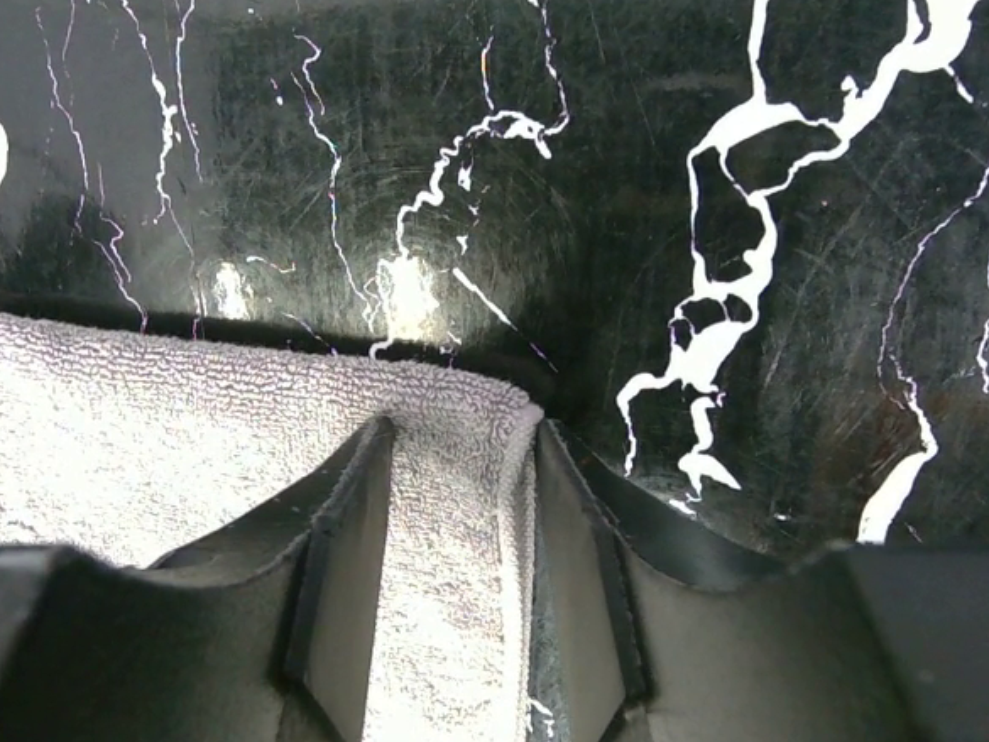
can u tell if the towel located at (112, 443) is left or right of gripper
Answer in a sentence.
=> The side of the gripper that the towel is on is the left.
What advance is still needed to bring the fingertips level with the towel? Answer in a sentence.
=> To be level with the towel, the gripper must still advance 0.5 inches.
